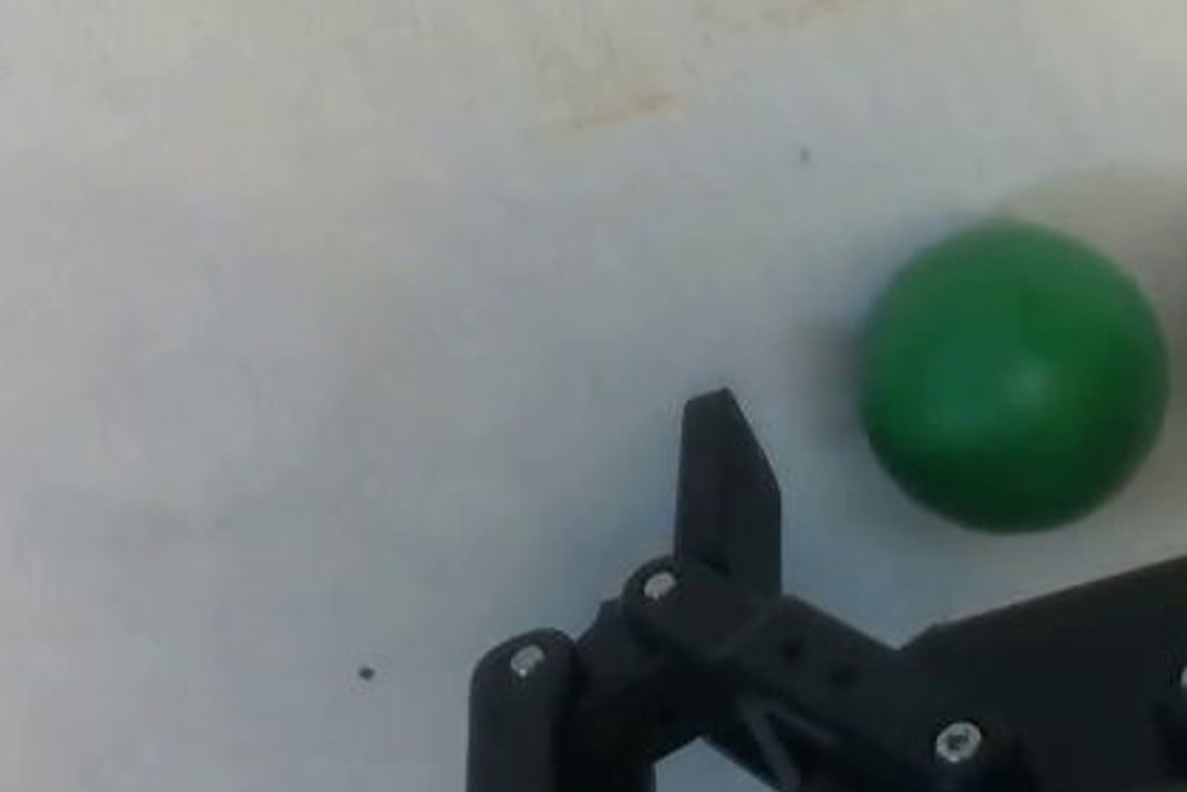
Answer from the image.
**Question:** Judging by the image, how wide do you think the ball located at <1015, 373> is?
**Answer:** 4.3 cm.

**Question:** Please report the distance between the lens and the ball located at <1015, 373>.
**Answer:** 22.5 cm.

